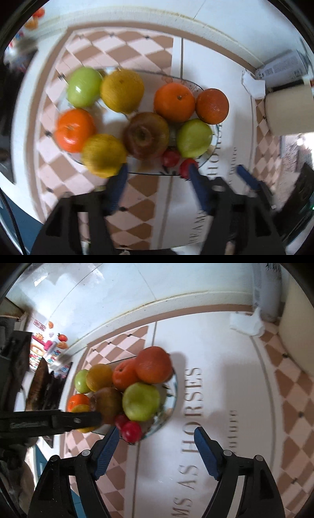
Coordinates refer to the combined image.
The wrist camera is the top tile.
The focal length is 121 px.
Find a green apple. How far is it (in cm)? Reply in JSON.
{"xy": [194, 138], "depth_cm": 15.3}
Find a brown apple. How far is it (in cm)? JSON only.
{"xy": [146, 135], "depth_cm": 13.2}
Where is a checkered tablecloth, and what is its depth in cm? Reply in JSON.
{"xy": [141, 188], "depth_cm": 19.1}
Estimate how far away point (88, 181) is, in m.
0.17
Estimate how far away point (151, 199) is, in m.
0.19
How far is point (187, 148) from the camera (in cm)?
16.0
